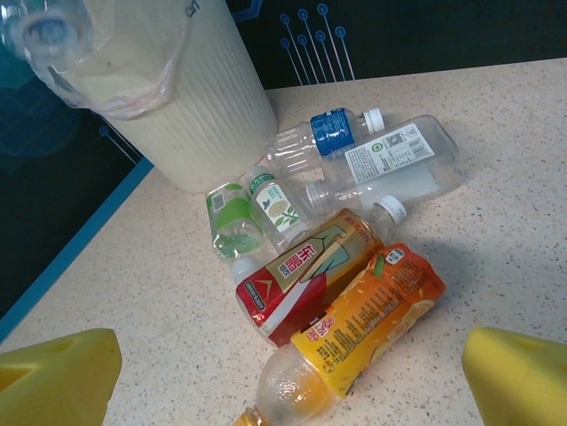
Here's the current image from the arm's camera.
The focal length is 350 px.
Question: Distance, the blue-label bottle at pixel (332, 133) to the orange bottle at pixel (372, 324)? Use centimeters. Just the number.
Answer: 25.7

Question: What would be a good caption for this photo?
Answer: Empty plastic bottles lie on a speckled surface beside a bin, seen from between a gripper's yellow fingers.

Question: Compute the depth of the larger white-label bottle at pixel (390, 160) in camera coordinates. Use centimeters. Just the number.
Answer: 37.2

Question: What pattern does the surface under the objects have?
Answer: Small speckles

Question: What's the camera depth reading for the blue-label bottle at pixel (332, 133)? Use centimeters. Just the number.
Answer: 44.0

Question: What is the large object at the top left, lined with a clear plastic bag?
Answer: A trash bin

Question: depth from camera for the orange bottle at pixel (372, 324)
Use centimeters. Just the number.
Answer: 26.4

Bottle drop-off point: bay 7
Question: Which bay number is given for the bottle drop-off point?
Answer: The bottle drop-off point is bay 7.

